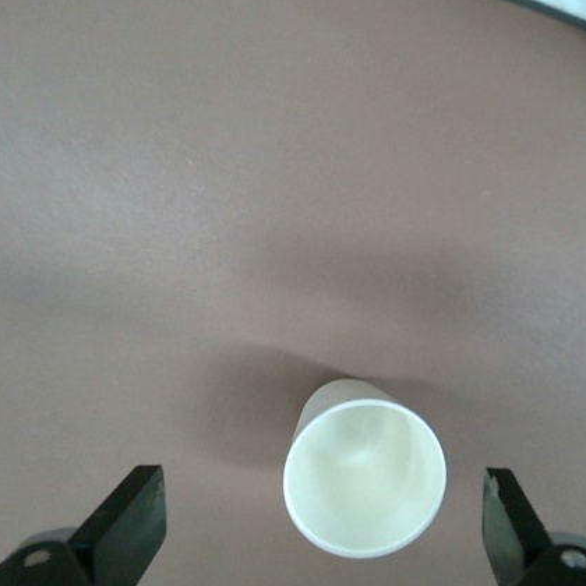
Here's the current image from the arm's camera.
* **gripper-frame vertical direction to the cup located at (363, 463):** Down.
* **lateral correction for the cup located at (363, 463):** Right.
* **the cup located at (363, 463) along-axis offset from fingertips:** 159 millimetres.
